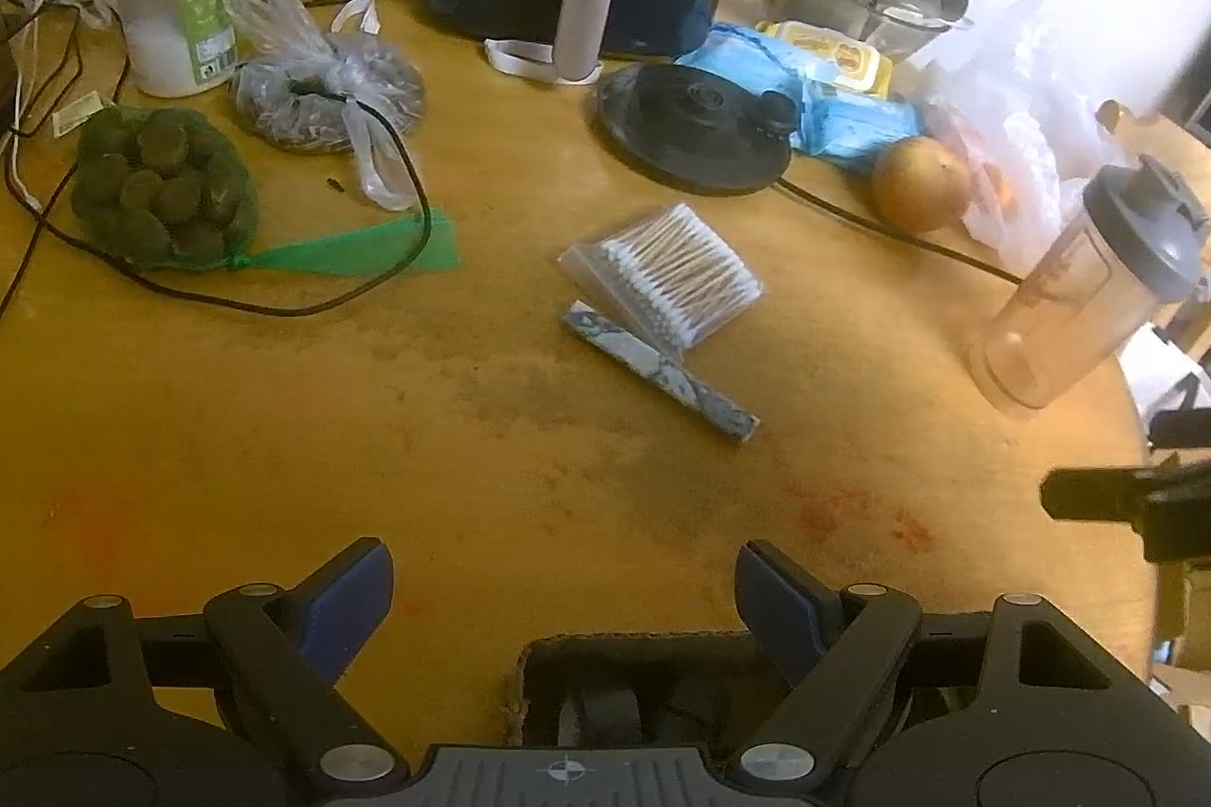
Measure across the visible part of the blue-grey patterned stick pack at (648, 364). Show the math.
Physical size ≈ 11.8 cm
Edges: (568, 311), (752, 434)
Size in the image = √((752 − 568)² + (434 − 311)²) = 221 px
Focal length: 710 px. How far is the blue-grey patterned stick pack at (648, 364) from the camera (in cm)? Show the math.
Distance from the camera = focal length × physical size ÷ size in the image = 710 × 11.8 ÷ 221 = 37.9 cm
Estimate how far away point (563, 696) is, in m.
0.221
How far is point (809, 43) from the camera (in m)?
0.564
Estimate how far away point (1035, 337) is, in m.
0.379
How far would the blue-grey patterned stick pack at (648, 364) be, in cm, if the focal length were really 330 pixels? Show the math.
Distance from the camera = focal length × physical size ÷ size in the image = 330 × 11.8 ÷ 221 = 17.6 cm
